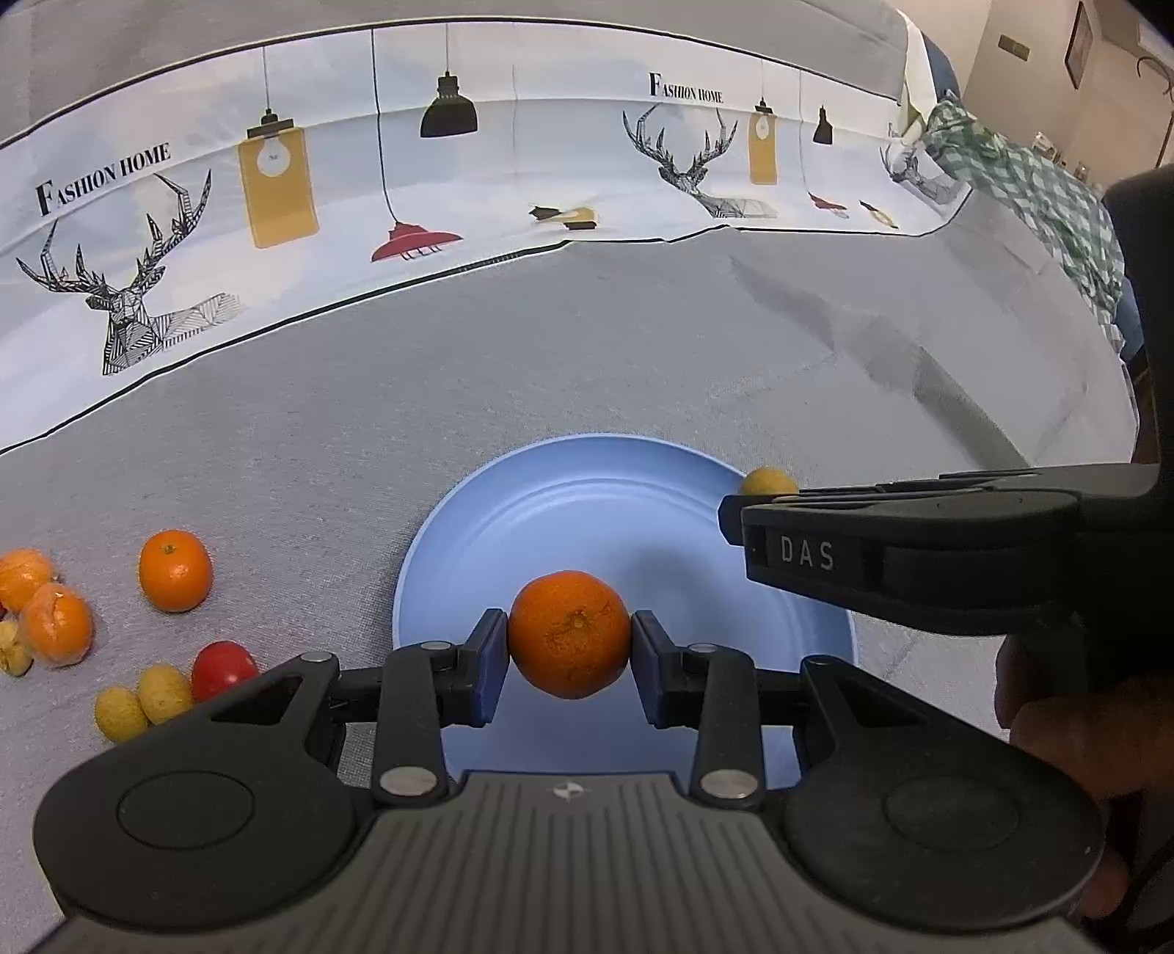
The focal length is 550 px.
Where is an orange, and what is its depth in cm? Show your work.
Position in the image: (569, 621)
Edges: (569, 571), (569, 698)
Apparent span = 698 - 571 = 127 px
Physical span: about 3.4 cm
Distance from the camera = focal length * physical span / apparent span = 550 * 3.4 / 127 = 14.7 cm
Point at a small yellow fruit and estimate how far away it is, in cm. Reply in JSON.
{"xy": [165, 690], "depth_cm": 16.4}
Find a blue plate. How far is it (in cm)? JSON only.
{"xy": [617, 508], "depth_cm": 27.5}
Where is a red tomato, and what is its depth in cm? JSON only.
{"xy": [221, 664], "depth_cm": 17.6}
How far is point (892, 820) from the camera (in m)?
0.047
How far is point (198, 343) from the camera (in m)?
0.308
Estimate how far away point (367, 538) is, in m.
0.251
